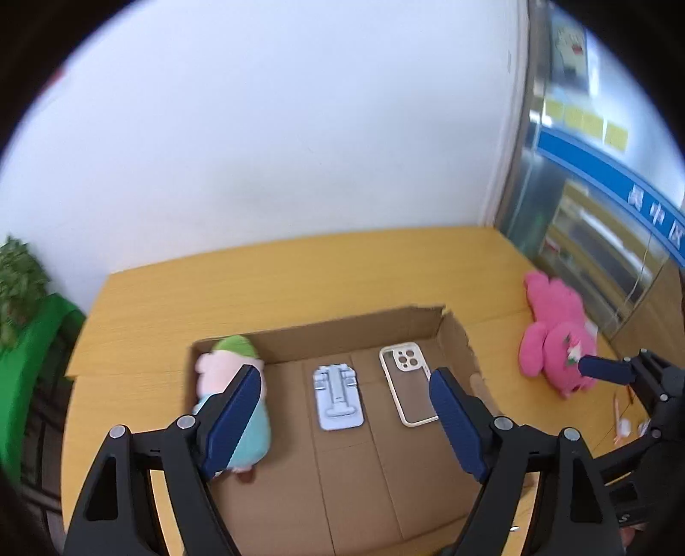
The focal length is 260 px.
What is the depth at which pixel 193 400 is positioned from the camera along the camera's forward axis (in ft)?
1.03

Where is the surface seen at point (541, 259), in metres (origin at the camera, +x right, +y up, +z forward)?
(0.674, 0.117, 0.701)

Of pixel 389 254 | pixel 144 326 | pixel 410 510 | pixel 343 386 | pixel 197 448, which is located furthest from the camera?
pixel 389 254

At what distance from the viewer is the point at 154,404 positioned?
1.162ft

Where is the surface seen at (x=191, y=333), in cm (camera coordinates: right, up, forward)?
(-31.8, -8.3, 47.7)

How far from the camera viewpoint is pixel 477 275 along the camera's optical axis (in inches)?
24.99

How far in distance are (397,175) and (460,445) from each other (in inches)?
27.85

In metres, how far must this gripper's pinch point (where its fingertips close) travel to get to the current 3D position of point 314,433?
0.28

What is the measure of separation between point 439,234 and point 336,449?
2.233 ft

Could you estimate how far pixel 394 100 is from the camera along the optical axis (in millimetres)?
504

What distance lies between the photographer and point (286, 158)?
1.860 feet

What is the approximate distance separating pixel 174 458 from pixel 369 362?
40.5 centimetres

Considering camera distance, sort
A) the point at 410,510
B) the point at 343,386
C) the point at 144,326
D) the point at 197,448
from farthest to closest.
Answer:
the point at 144,326, the point at 343,386, the point at 410,510, the point at 197,448

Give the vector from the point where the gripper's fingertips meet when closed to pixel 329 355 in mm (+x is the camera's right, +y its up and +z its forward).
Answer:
(-24, -72, 318)

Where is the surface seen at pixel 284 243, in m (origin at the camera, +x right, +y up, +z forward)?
(-0.167, 0.142, 0.718)

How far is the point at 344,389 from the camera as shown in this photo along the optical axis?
1.264 feet

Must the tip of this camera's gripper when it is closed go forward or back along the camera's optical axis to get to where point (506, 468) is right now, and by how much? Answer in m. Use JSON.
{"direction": "back", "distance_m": 0.083}

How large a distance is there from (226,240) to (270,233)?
5.13 inches

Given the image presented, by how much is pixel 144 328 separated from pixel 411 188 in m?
0.79

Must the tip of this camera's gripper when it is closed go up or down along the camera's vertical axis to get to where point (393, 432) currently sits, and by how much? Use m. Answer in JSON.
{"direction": "down", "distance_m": 0.174}

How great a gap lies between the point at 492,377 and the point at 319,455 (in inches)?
13.30

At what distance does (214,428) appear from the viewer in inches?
2.70

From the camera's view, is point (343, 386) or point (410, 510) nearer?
point (410, 510)

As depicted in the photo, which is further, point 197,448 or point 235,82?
point 235,82

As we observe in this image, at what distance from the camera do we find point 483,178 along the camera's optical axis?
708mm

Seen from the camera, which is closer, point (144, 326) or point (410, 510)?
point (410, 510)

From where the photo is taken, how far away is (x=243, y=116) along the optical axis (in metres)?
0.46
